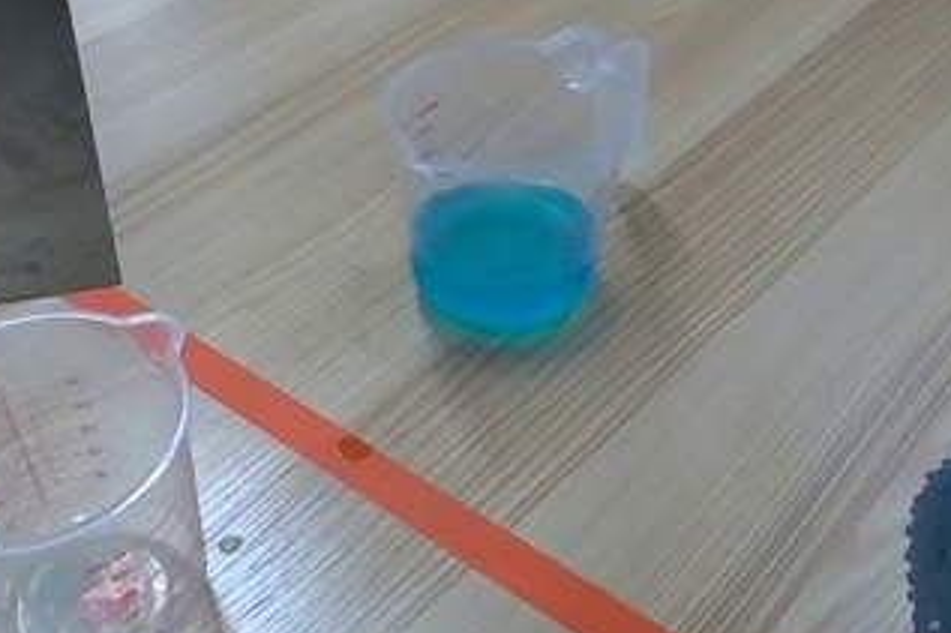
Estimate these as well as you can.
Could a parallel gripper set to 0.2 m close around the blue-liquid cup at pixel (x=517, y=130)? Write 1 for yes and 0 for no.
1
